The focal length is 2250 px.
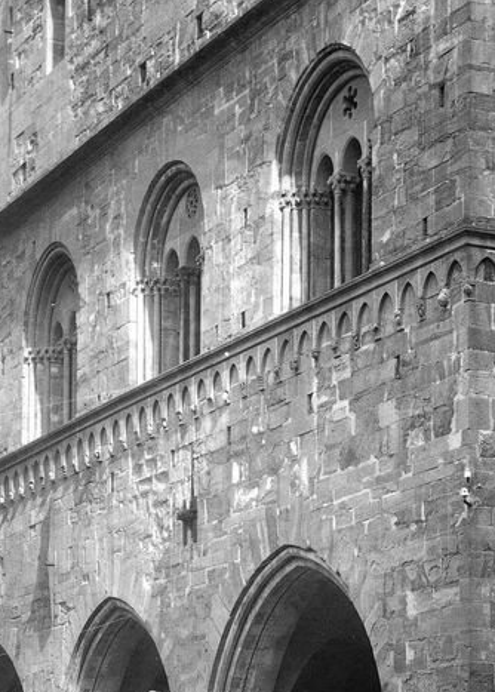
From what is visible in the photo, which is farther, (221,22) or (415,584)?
(221,22)

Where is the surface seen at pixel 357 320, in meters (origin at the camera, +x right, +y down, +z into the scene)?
(1.00, -0.23, 20.36)

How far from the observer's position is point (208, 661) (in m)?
22.5

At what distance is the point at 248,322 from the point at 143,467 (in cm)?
282

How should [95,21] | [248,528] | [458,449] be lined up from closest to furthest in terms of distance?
[458,449], [248,528], [95,21]

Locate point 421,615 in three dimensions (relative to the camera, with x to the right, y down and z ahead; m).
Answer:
(1.47, 2.28, 18.91)

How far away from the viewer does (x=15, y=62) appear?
99.2 ft

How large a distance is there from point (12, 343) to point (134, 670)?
498 centimetres

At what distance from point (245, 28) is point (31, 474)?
7.40 meters

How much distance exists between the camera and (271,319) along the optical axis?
71.5 feet

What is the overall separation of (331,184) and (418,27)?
243 cm

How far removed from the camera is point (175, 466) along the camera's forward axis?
2381 centimetres

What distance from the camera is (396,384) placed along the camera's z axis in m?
19.6

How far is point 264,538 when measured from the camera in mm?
21642

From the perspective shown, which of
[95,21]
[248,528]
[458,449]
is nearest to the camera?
[458,449]

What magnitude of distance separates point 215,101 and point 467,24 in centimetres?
517

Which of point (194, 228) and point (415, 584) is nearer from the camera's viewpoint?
point (415, 584)

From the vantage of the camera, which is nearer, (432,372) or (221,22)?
(432,372)

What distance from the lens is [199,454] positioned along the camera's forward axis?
23.3 meters

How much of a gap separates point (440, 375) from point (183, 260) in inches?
254

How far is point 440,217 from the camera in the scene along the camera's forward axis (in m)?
19.3

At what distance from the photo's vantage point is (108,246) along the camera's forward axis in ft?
86.4

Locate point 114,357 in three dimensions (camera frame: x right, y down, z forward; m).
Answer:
(-1.53, 0.14, 25.98)
